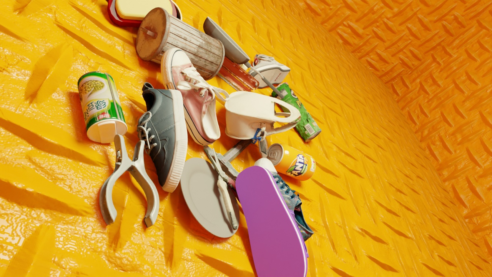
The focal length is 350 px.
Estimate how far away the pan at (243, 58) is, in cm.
110.7
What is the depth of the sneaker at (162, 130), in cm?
69.2
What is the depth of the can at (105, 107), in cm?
64.4
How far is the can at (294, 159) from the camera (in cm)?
100.5
